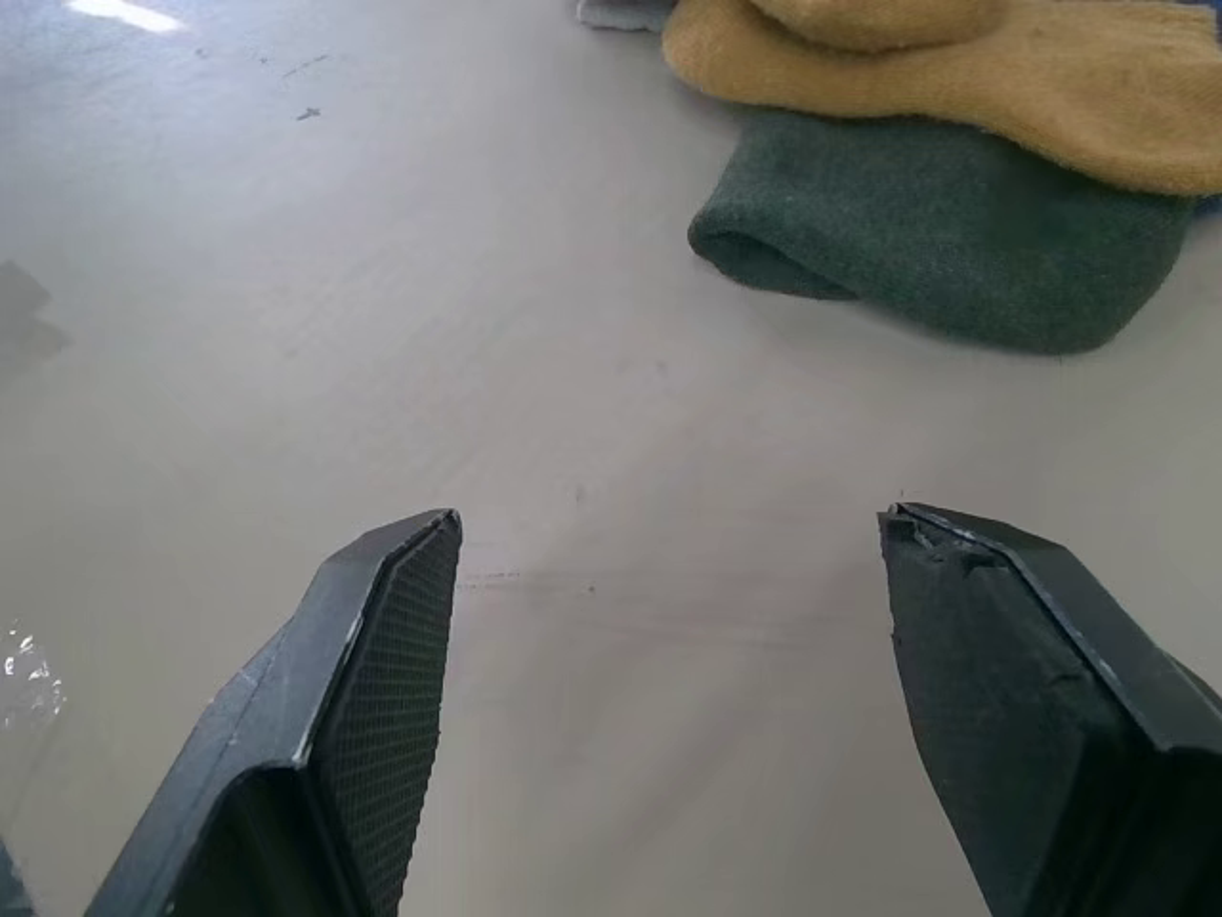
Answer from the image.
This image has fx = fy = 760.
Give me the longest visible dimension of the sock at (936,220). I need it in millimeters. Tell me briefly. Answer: Best guess, 106 mm.
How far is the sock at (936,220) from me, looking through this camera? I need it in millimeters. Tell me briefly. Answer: The sock at (936,220) sits about 186 mm away.
